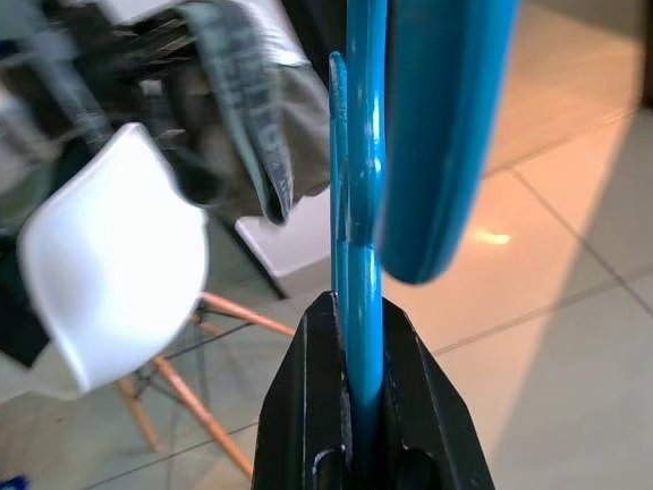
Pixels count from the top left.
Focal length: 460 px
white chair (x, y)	column 120, row 263
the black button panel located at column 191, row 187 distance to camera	Not found
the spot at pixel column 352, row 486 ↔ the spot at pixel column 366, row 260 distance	3.4 cm
